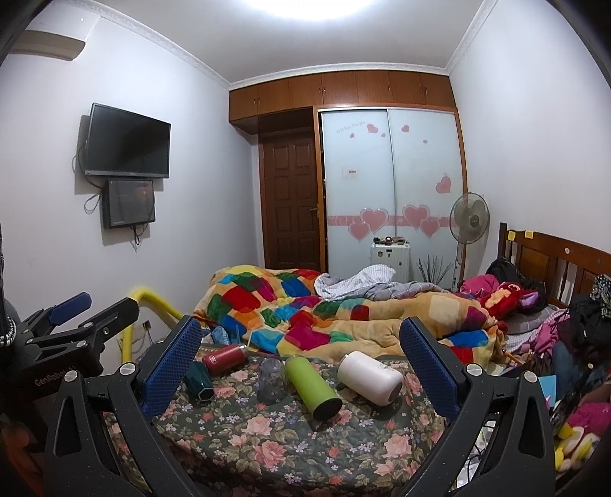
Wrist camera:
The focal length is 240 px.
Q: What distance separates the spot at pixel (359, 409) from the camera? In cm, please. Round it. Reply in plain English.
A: Relative to the camera, the spot at pixel (359, 409) sits at a depth of 41 centimeters.
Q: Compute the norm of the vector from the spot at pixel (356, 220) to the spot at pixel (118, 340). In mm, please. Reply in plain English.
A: The distance separating the spot at pixel (356, 220) and the spot at pixel (118, 340) is roughly 2271 millimeters.
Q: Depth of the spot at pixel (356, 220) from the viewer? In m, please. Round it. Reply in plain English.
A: From where the picture was taken, the spot at pixel (356, 220) is about 2.30 meters away.
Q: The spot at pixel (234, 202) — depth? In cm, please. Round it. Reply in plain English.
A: The range from the camera to the spot at pixel (234, 202) is 265 centimeters.
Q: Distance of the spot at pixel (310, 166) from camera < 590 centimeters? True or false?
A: true
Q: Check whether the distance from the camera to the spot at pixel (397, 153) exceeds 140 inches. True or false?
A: false
